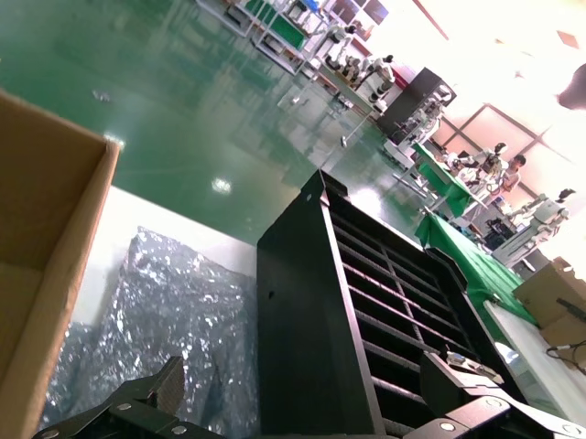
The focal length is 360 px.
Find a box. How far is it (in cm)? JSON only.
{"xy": [554, 283], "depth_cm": 160.7}
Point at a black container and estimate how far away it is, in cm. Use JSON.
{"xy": [342, 380], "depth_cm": 28.9}
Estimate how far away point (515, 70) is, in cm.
689.3
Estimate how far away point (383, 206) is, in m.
4.166
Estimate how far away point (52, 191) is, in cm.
27.7
